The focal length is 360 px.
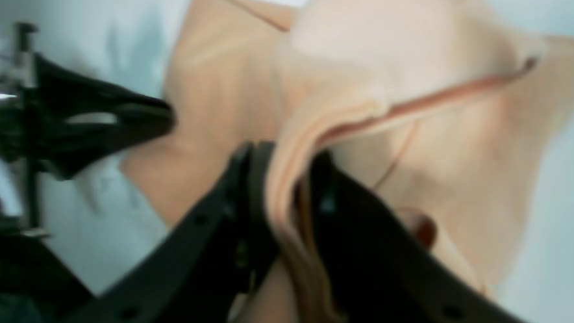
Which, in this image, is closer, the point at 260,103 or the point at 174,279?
the point at 174,279

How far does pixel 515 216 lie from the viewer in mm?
151

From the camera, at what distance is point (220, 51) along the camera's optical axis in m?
0.27

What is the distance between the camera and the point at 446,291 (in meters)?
0.06

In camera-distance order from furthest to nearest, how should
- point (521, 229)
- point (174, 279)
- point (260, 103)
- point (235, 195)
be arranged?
point (260, 103) > point (521, 229) > point (235, 195) > point (174, 279)

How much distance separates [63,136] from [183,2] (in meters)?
0.15

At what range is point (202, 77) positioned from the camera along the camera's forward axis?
278mm

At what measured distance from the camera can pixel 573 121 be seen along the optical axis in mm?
154

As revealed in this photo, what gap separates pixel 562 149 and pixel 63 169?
12.35 inches

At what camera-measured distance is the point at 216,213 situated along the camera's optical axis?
0.278 feet

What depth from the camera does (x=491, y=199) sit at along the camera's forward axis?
0.15 metres

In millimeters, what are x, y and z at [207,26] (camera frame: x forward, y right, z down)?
(287, -62, -104)

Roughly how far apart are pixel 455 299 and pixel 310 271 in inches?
1.59

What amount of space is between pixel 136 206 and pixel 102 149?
0.186ft

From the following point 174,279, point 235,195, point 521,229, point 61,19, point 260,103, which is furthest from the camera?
point 61,19

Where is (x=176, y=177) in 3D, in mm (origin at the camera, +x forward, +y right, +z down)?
(283, -88, 13)

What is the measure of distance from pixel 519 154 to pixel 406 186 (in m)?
0.05

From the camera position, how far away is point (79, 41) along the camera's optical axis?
0.40 meters

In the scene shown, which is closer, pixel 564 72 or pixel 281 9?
pixel 564 72

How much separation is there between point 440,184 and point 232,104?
6.24 inches

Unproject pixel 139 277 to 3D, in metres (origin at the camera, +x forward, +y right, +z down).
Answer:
(0.065, -0.028, 0.022)

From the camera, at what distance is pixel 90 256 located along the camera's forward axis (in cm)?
32.8
